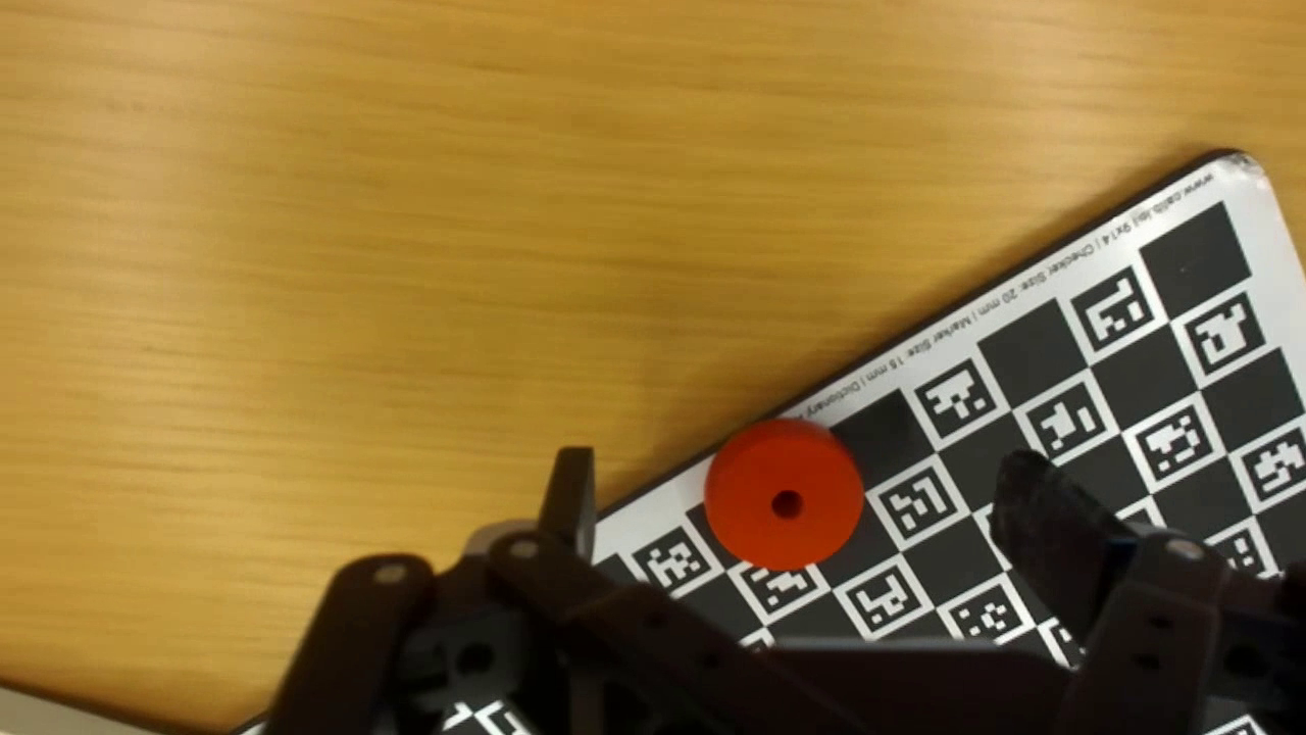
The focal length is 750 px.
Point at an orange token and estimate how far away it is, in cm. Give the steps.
Location: (782, 493)
Endpoints: (707, 518), (857, 470)
Apparent size = √((857 - 707)² + (518 - 470)²) = 157 px
True size ≈ 3.7 cm
Depth = focal length × true size / apparent size = 750 × 3.7 / 157 = 17.7 cm
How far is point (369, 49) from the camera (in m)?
0.15
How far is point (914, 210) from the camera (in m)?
0.17
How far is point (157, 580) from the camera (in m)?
0.19
